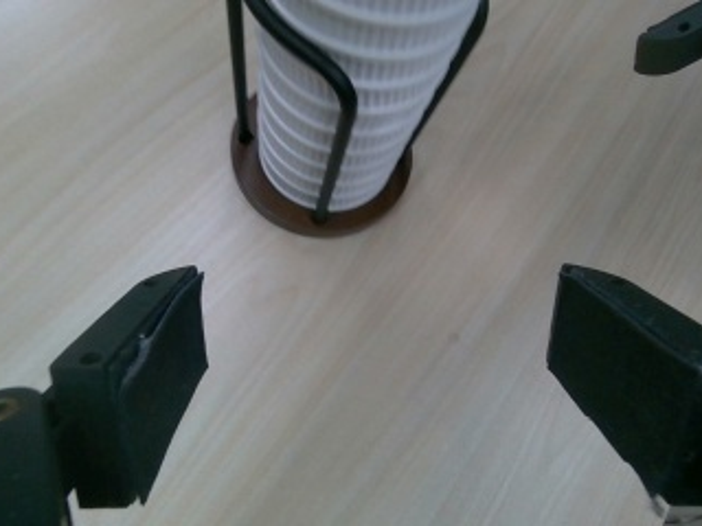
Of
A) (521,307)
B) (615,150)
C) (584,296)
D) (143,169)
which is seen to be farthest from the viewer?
(615,150)

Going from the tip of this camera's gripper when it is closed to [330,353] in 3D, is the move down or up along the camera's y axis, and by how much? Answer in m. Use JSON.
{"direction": "down", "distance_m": 0.041}

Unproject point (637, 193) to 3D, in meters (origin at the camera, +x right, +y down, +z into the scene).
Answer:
(0.194, -0.047, 0.330)

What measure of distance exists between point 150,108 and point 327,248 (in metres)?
0.134

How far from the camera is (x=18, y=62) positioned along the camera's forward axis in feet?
0.877

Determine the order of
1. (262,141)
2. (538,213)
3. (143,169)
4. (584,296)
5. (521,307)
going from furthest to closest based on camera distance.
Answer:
(538,213) > (521,307) > (143,169) > (262,141) > (584,296)

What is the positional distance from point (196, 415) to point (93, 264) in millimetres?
96

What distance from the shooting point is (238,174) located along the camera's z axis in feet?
0.863

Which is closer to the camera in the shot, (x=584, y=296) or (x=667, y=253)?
(x=584, y=296)

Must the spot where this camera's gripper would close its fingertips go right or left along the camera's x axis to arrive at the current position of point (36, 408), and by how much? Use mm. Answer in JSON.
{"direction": "left", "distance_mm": 44}

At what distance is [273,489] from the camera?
22.8cm

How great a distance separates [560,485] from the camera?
25.7cm

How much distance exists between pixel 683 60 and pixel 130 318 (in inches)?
7.32

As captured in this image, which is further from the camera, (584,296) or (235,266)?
(235,266)

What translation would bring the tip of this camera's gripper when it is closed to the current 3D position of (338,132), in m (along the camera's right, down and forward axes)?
(-0.010, -0.057, 0.065)

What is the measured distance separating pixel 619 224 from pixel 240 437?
270 millimetres

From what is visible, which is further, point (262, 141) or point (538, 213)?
point (538, 213)

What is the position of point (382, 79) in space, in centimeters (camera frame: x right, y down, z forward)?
(1.1, -6.3, 16.4)

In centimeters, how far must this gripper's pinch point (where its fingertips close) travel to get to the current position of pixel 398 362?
15.4

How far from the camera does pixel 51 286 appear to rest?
0.772ft

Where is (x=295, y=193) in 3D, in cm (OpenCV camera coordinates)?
(-3.0, -3.7, 25.4)

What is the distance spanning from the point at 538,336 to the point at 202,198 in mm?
209

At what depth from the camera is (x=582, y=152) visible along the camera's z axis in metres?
0.331

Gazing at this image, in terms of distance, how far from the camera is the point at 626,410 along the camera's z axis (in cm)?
7.6

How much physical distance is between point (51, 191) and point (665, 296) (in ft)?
1.217

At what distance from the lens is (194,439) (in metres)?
0.228

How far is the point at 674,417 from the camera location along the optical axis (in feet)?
0.217
